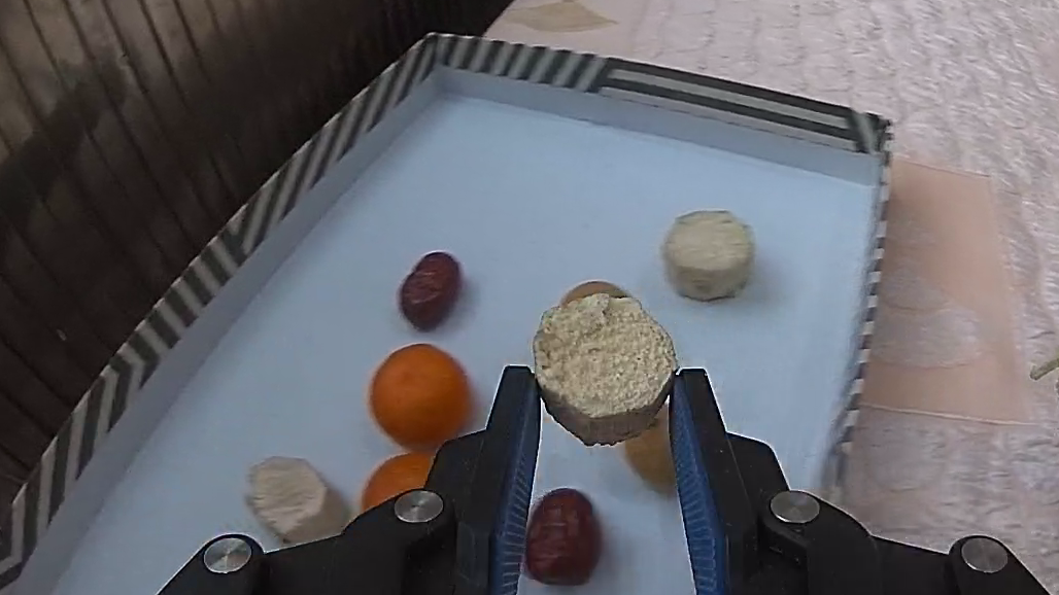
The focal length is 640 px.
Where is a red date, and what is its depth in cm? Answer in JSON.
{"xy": [432, 288], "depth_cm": 21.4}
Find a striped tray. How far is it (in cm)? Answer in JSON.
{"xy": [507, 67], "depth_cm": 29.6}
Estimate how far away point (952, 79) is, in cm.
32.3
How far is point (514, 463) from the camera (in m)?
0.093
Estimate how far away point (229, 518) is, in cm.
16.8
